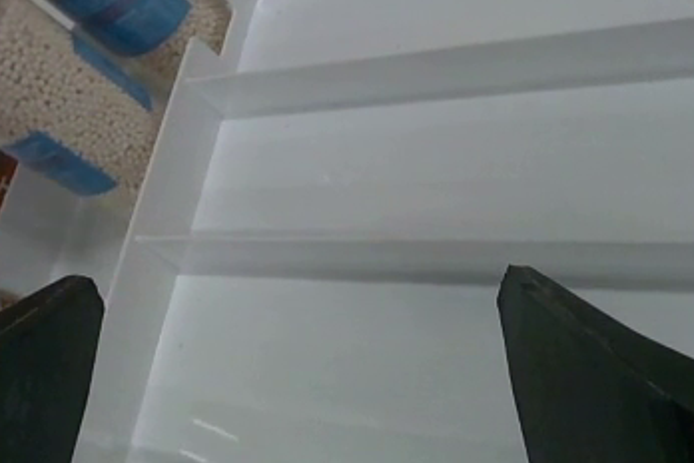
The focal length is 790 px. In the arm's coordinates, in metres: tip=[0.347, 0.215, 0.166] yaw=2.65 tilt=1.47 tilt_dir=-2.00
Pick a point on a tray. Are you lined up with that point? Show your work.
Tray: at (571, 70)
Where the gripper would land if lowered straight down: (533, 455)
Gap right in the picture ≈ 0.040 m
Gap up in the picture ≈ 0.135 m
Picture right, in the arm's axes = (cos(yaw), sin(yaw)) = (cos(2.65), sin(2.65)) = (-0.882, 0.472)
Picture up, in the arm's axes = (-sin(yaw), cos(yaw)) = (-0.472, -0.882)
Move = gap right * picture right + gap up * picture up = 0.040 * (-0.882, 0.472) + 0.135 * (-0.472, -0.882) = (-0.099, -0.100) m
New position = tip + move = (0.347, 0.215) + (-0.099, -0.100) = (0.248, 0.115) m
Distance to move = sqrt((-0.099)^2 + (-0.100)^2) = 0.141 m
Lined up (within 0.02 m)? 0.141 >= 0.02, so no
